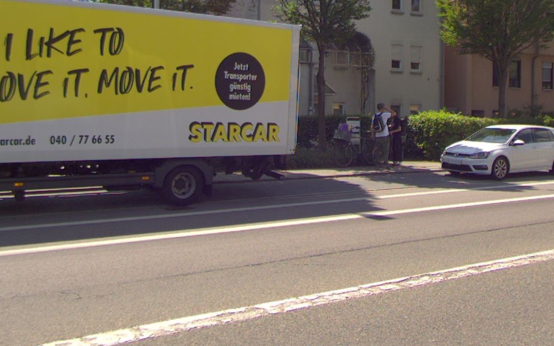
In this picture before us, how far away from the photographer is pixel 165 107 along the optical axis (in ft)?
31.6

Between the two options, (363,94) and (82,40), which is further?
(363,94)

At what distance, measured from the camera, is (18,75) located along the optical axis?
8409 millimetres

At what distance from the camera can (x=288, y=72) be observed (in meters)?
10.8

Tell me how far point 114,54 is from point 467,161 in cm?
985

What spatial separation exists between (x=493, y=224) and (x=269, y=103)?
16.0ft

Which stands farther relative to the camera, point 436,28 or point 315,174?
point 436,28

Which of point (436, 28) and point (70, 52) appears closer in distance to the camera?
point (70, 52)

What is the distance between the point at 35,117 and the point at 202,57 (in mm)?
3013

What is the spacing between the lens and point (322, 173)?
47.4 feet

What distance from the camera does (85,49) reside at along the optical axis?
8.83m

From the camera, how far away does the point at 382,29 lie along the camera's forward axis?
2548 cm

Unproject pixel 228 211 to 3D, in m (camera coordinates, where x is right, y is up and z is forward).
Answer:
(-0.79, -0.58, 8.88)

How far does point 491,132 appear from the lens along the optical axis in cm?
1661

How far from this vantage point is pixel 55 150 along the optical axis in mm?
8838

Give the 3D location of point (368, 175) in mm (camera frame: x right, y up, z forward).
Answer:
(2403, -44, 14261)

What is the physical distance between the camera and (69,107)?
29.1 feet

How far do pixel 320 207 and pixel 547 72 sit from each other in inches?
1020

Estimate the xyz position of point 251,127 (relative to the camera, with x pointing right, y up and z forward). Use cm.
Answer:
(-50, 88, 1063)

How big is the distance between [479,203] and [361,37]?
52.7ft

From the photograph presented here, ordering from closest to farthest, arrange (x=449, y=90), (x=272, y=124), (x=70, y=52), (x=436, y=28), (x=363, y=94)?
(x=70, y=52), (x=272, y=124), (x=363, y=94), (x=436, y=28), (x=449, y=90)

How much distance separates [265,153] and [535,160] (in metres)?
8.72

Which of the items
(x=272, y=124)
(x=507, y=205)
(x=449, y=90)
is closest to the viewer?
(x=507, y=205)
